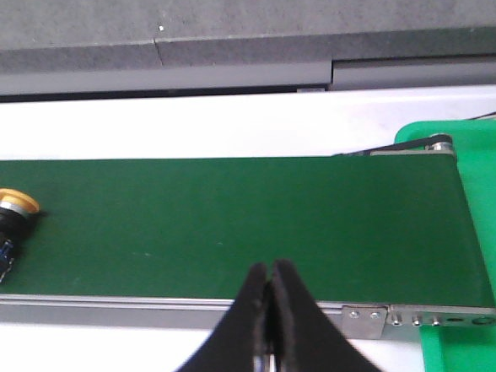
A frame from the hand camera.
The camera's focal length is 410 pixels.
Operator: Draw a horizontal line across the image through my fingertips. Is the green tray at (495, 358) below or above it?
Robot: Below.
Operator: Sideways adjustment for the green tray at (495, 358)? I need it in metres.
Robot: 0.181m right.
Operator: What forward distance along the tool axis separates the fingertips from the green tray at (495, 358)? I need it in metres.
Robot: 0.172m.
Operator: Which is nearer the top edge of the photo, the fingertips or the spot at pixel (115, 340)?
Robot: The fingertips.
